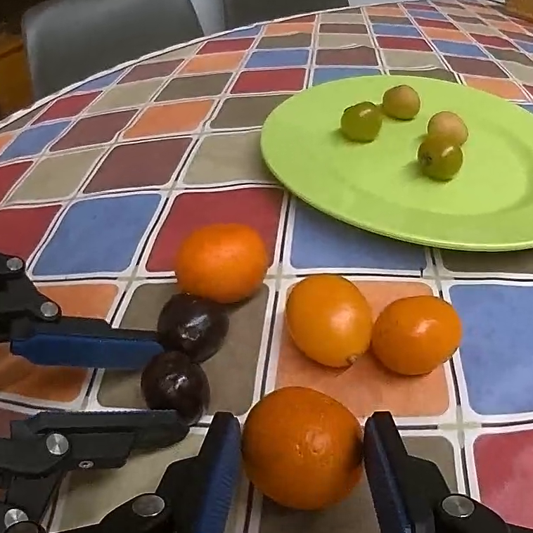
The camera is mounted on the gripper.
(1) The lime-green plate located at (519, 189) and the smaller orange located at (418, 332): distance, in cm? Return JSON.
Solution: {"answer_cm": 15.4}
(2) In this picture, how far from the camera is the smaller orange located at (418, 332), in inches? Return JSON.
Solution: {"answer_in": 6.0}
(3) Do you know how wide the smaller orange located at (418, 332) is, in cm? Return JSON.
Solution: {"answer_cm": 3.4}
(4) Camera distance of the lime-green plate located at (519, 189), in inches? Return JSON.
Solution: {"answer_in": 9.5}
